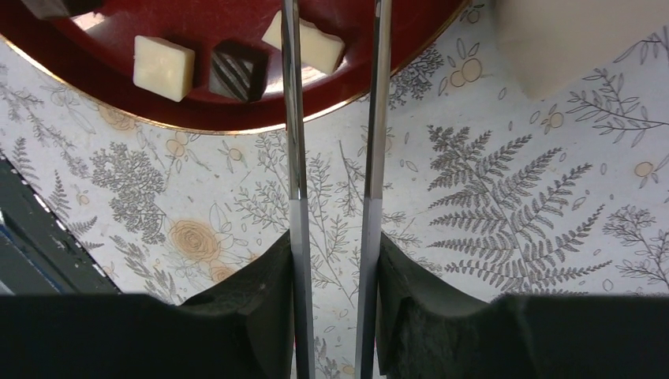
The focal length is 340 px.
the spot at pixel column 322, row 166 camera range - 0.212 meters
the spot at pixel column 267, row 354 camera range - 0.082 meters
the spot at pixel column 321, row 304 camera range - 0.273 meters
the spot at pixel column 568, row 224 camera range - 0.202 meters
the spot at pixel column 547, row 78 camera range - 0.148 meters
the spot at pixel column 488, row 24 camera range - 0.159 meters
